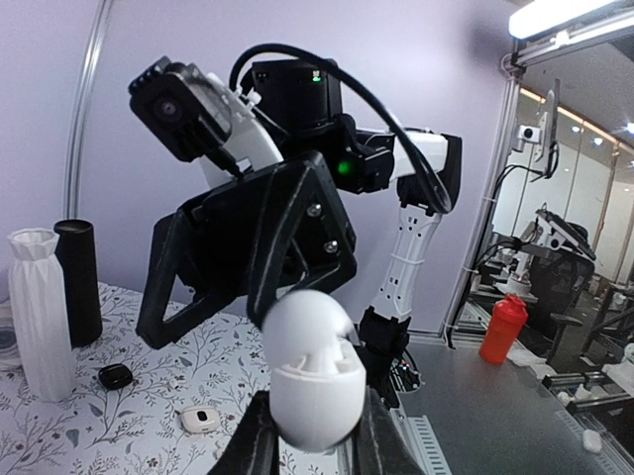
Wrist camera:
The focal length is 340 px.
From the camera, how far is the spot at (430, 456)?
Approx. 16.3 inches
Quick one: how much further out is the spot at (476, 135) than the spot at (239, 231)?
Approx. 20.6 inches
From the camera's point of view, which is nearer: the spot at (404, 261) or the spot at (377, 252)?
The spot at (404, 261)
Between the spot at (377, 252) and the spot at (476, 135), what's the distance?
Approx. 14.6 inches
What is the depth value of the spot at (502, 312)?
Approx. 28.0 inches
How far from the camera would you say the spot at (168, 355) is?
Approx. 21.3 inches
